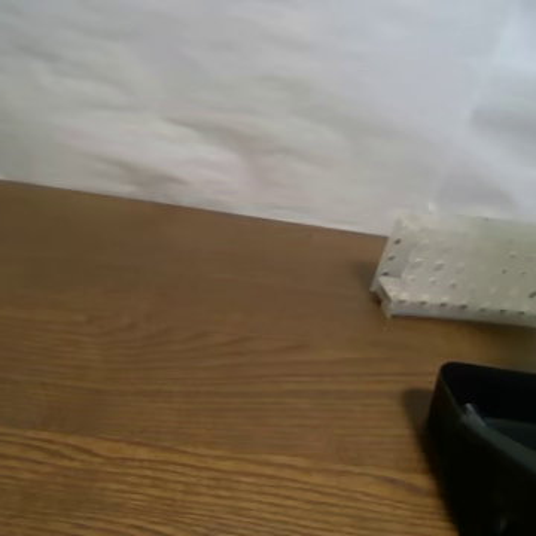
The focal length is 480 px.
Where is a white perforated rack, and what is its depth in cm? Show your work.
Pixel: (471, 268)
Endpoints: (476, 321), (485, 218)
Apparent size = sqrt((485 - 476)^2 + (321 - 218)^2) = 103 px
Actual size ≈ 10.3 cm
Depth = focal length * actual size / apparent size = 480 * 10.3 / 103 = 48.0 cm
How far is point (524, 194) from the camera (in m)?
0.61
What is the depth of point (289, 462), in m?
0.31
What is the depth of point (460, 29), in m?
0.53
